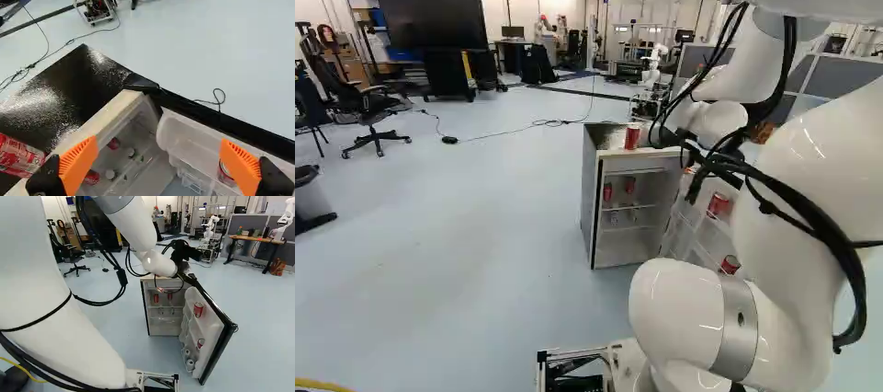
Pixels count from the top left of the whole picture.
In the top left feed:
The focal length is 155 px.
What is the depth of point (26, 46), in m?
2.770
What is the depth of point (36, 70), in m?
2.184
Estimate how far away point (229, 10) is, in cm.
201.5
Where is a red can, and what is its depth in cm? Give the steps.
Pixel: (11, 155)
Edge pixels: (1, 171), (11, 137)
Size in the image = √((11 - 1)² + (171 - 137)²) = 35 px
Actual size ≈ 5.8 cm
Depth = focal length · actual size / size in the image = 155 · 5.8 / 35 = 25.7 cm
